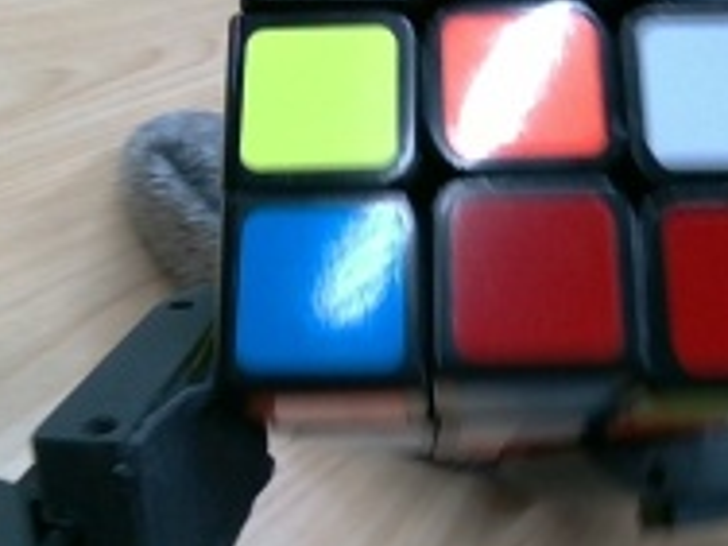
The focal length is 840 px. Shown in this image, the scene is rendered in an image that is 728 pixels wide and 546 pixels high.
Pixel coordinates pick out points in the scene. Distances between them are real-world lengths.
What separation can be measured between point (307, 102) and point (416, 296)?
0.021 m

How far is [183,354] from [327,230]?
2.1 cm

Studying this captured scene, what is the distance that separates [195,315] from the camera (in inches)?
3.80

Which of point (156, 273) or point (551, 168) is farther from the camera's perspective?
point (156, 273)

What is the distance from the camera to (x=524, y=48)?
0.258 feet

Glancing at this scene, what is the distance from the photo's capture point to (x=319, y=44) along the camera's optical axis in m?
0.081

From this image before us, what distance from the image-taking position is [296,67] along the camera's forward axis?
0.081 m

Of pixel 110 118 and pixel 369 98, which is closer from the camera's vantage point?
pixel 369 98

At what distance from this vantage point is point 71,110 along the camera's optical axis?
30.7 centimetres

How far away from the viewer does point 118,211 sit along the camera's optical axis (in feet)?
0.911

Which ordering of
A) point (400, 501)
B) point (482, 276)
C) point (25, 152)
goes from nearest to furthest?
point (482, 276) < point (400, 501) < point (25, 152)

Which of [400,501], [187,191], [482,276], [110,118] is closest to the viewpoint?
[482,276]

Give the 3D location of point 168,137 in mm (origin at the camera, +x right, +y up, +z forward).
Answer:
(-59, 42, 271)

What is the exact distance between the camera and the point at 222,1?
0.415 m

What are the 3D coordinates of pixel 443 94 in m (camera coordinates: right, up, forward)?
(0.008, 0.016, 0.079)

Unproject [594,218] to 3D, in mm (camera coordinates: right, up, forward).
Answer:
(21, 5, 74)

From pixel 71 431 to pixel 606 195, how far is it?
0.166 ft

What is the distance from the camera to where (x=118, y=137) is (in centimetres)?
30.6

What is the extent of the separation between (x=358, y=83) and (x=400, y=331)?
24 mm

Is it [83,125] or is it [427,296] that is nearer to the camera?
[427,296]

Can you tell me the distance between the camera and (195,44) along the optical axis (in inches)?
14.80
